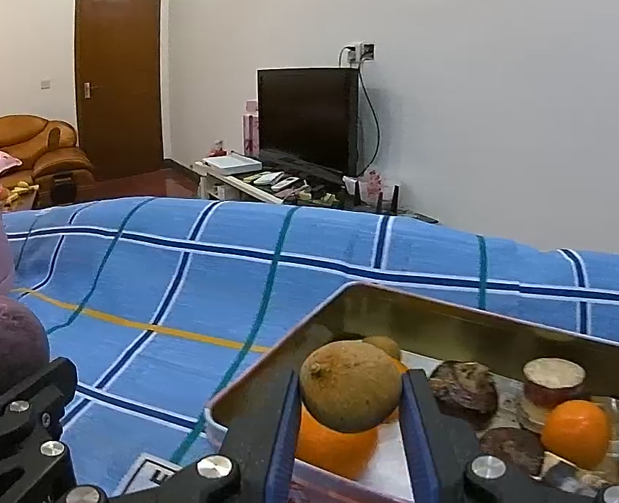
**What's the straight distance from the leather sofa located at [35, 148] over to the wooden door located at [119, 76]?
1: 1.25 meters
2: 2.11 meters**
1: 1.25 meters

**I need to know which of the leather sofa located at [35, 148] and the spot at pixel [50, 233] is farther from the camera.
1: the spot at pixel [50, 233]
2: the leather sofa located at [35, 148]**
2: the leather sofa located at [35, 148]

**Depth to the wooden door located at [119, 76], please.
1: 0.81 meters
2: 1.79 meters
3: 0.37 meters
4: 3.92 meters**
4: 3.92 meters

**Depth of the television located at [309, 119] from the viewer?
1: 3.04 meters
2: 1.93 meters**
2: 1.93 meters

**Would the checked blue tablecloth located at [212, 263] be farther from the viewpoint than the spot at pixel [8, 157]?
1: Yes
2: No**
2: No

**Depth of the spot at pixel [331, 194] from the viewer?
1: 1.72 meters
2: 0.86 meters**
1: 1.72 meters

**quick check: the spot at pixel [62, 326] or the spot at pixel [567, 478] closer to cam?
1: the spot at pixel [62, 326]
2: the spot at pixel [567, 478]**
2: the spot at pixel [567, 478]

